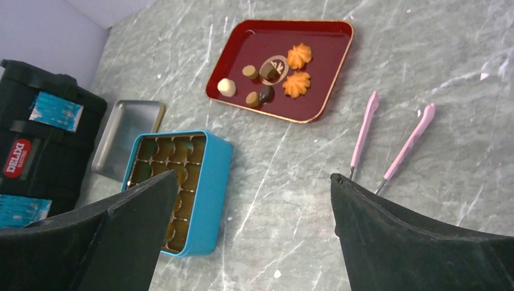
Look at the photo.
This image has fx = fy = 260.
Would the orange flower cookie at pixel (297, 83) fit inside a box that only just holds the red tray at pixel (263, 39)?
Yes
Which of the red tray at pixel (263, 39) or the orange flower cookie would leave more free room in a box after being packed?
The orange flower cookie
